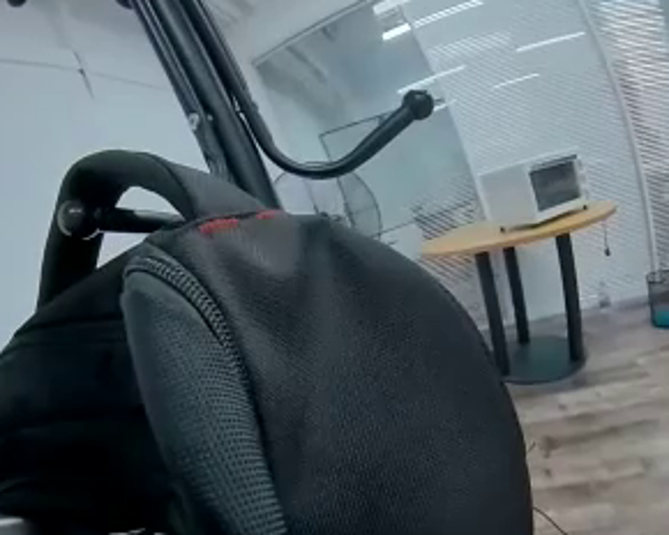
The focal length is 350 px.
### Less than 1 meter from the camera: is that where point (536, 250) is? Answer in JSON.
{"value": false}

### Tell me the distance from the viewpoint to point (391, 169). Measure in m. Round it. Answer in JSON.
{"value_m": 2.8}

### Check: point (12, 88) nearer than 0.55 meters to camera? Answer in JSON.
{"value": false}

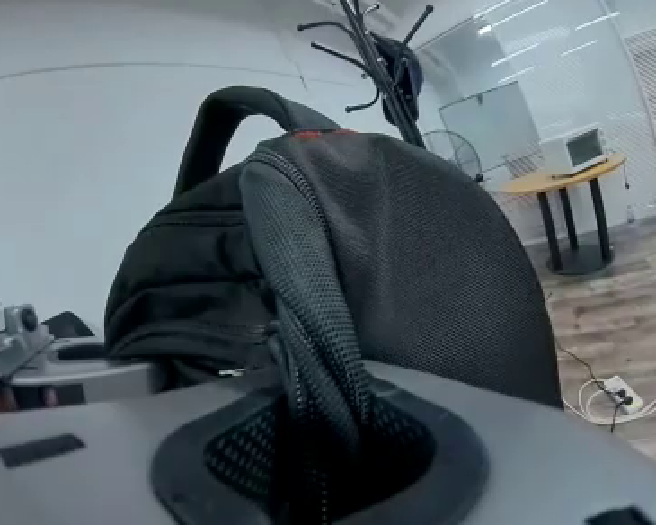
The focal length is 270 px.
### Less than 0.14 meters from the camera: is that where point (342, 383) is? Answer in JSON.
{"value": true}

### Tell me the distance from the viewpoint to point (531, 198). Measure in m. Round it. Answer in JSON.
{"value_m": 2.4}

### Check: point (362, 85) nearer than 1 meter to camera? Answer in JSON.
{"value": false}

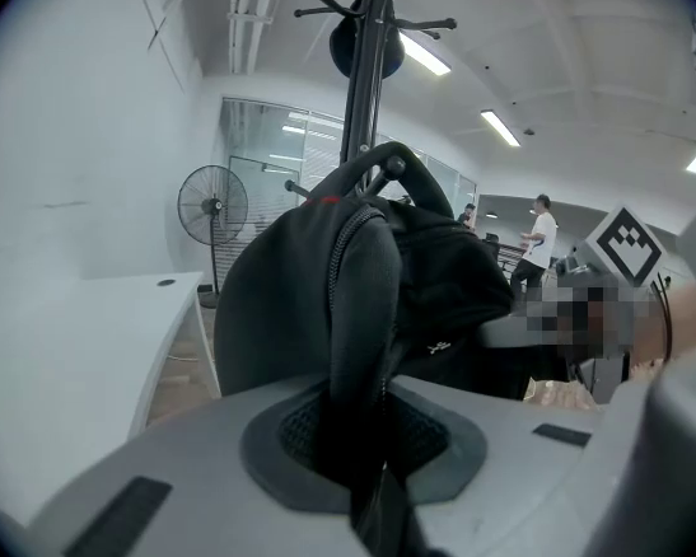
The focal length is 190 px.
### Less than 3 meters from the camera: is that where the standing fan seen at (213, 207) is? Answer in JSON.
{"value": true}

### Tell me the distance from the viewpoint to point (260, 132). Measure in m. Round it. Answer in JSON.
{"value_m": 2.0}

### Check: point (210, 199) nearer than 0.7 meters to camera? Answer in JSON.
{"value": false}

